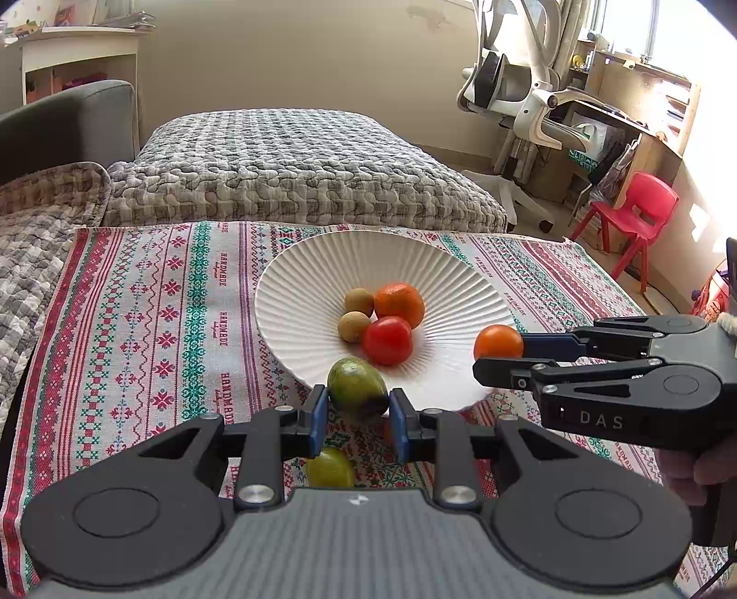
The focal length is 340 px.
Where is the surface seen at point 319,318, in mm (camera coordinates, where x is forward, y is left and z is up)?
(276, 31, -3)

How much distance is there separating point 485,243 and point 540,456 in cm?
42.8

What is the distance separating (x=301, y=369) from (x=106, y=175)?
14.28 inches

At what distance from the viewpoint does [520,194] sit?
1411mm

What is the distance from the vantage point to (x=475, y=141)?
6.416 feet

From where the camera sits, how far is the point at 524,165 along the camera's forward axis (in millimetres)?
1725

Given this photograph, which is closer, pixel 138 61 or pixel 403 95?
pixel 138 61

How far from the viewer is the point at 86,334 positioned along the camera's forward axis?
21.7cm

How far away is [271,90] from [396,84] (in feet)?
2.278

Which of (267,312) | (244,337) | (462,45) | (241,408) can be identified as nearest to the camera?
(241,408)

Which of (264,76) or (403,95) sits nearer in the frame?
(264,76)

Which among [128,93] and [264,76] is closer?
[128,93]

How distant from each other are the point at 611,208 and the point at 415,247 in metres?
1.453

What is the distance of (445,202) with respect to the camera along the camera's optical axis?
18.50 inches

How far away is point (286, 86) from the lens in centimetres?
148.5

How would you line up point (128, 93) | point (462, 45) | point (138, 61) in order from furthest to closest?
point (462, 45) → point (138, 61) → point (128, 93)

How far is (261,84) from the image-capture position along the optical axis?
4.728 feet

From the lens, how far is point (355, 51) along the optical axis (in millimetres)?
1434

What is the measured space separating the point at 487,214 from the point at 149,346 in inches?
19.68

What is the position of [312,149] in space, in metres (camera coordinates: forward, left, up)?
(0.459, 0.066, 0.243)

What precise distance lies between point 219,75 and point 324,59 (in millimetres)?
553

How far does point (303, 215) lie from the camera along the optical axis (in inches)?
15.85

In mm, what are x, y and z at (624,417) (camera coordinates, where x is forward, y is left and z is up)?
(96, -100, -38)
